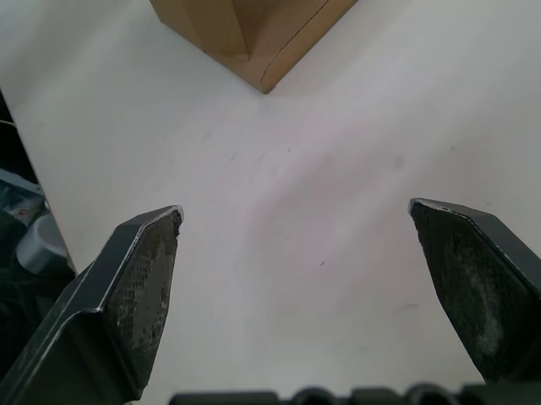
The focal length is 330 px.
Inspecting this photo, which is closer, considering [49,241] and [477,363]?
[477,363]

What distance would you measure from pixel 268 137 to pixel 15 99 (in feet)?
0.948

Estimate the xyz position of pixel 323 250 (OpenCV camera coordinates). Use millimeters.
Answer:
(23, 22, 143)

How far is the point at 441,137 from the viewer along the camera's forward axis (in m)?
0.142

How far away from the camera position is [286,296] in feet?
0.463

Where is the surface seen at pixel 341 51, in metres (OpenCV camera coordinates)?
(0.040, -0.084, 0.185)

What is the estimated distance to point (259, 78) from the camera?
7.28 inches

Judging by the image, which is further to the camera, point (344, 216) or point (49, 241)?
point (49, 241)

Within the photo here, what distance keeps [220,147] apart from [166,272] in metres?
0.117

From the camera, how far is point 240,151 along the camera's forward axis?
18.5 cm

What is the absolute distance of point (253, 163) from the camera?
0.179m

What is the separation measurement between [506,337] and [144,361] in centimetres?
7.3

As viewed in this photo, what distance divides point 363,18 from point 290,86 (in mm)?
58

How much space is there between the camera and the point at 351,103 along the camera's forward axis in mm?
169

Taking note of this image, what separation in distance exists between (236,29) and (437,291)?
0.530 feet

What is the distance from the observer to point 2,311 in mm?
277

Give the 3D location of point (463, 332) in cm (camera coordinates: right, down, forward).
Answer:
(4.5, 3.1, 7.6)

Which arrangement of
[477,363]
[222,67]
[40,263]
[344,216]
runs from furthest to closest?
[40,263], [222,67], [344,216], [477,363]

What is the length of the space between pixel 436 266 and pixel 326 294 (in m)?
0.054

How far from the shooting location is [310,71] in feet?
0.618

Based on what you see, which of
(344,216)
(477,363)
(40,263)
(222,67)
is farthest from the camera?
(40,263)

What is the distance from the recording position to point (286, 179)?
0.166m

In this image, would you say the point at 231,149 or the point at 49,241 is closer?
the point at 231,149
